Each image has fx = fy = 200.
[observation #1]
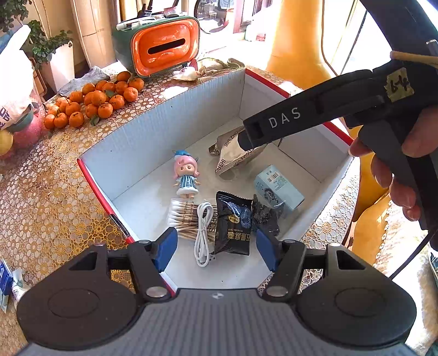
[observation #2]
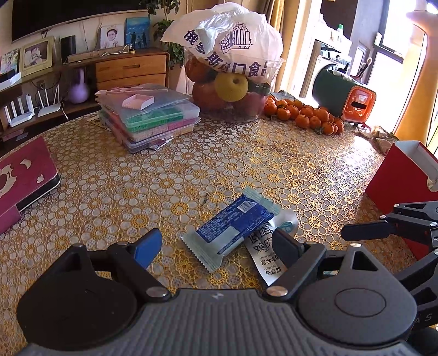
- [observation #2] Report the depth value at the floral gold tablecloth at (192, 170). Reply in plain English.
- In camera coordinates, the floral gold tablecloth at (192, 170) has a depth of 28.9 cm.
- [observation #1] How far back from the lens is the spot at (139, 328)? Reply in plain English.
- The z-distance from the camera to the spot at (139, 328) is 4.2 cm.
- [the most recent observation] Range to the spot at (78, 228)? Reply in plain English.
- Seen from the camera, the spot at (78, 228) lies at a depth of 19.1 cm.
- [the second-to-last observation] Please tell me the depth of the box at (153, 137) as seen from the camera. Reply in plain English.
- Along the camera's viewing axis, the box at (153, 137) is 25.8 cm out.
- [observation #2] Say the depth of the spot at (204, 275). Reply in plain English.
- The spot at (204, 275) sits 18.0 cm from the camera.
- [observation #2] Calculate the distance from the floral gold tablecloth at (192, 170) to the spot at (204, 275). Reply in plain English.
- The estimated distance from the spot at (204, 275) to the floral gold tablecloth at (192, 170) is 15.4 cm.
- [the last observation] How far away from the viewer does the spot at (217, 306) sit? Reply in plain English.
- Measured from the camera, the spot at (217, 306) is 5.4 cm away.
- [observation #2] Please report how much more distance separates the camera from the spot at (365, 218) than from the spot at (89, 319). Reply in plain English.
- From the camera, the spot at (365, 218) is more distant than the spot at (89, 319) by 21.8 cm.
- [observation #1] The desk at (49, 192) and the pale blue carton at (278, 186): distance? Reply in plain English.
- distance from the desk at (49, 192) to the pale blue carton at (278, 186) is roughly 38.0 cm
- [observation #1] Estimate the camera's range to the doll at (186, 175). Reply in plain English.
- The depth of the doll at (186, 175) is 27.9 cm.
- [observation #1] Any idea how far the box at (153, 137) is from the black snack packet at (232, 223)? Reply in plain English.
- The real-world distance between the box at (153, 137) and the black snack packet at (232, 223) is approximately 15.0 cm.
